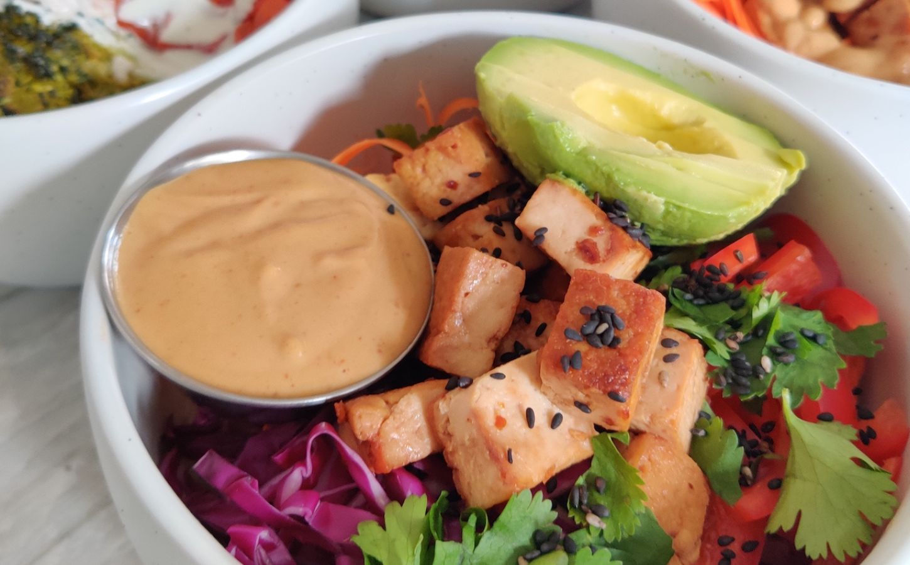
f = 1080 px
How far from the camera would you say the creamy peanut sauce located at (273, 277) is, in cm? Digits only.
24.1
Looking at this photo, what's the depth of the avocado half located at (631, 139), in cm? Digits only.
25.0
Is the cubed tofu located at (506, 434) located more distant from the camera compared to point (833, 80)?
nope
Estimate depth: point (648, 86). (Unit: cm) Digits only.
26.4
